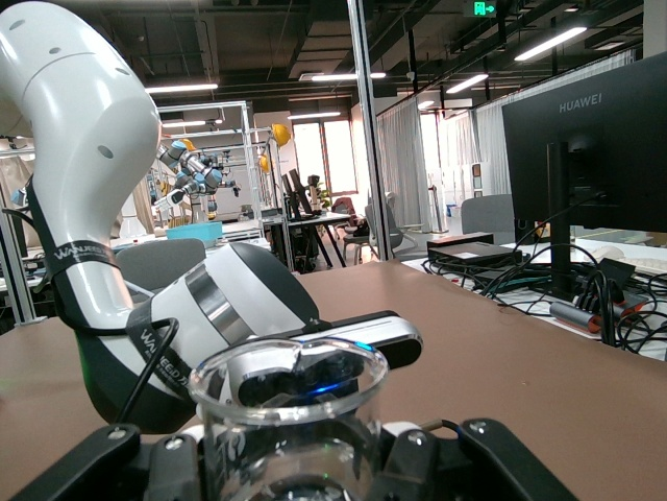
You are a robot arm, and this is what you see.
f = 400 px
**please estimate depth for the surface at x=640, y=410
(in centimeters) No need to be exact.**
About 45 cm.

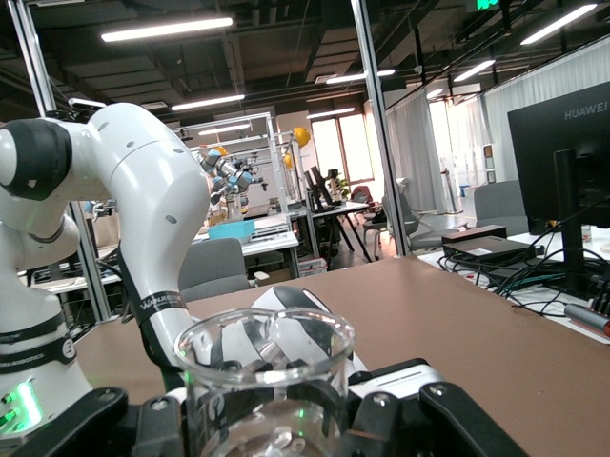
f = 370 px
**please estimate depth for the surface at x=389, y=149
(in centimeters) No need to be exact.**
About 140 cm.

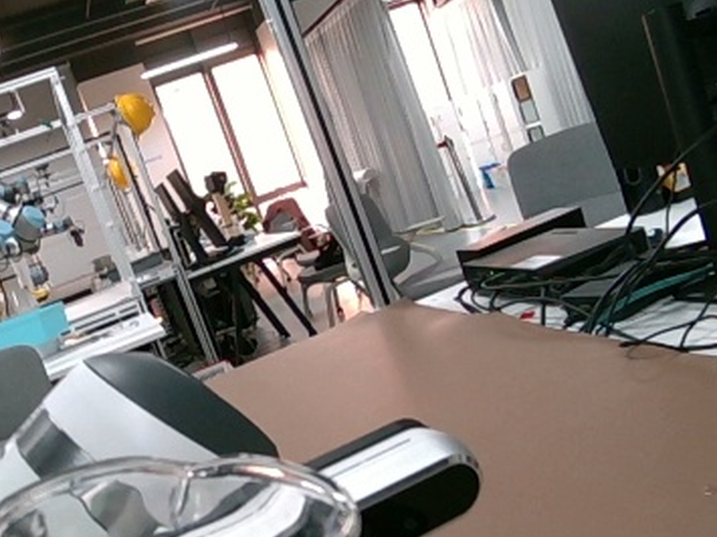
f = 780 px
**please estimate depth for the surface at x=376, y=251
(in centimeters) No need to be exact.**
About 147 cm.

